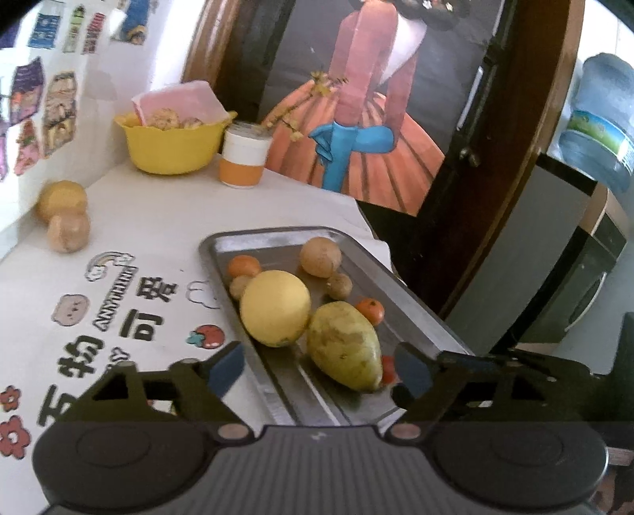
one word, left or right: which side of the round yellow fruit at (x=276, y=301) is the yellow bowl at (x=174, y=151) on in the picture? left
In this wrist-camera image, is the round yellow fruit at (x=276, y=301) closer to the camera than the yellow bowl at (x=174, y=151) or farther from it? closer
Imagine the robot picked up the round yellow fruit at (x=276, y=301) and placed it at the orange-and-white cup. Would it have moved the object closer to the camera or farther from the camera? farther
Along the horizontal axis of the image, is the metal tray at (x=296, y=392) left or right of the yellow bowl at (x=174, y=151)? right
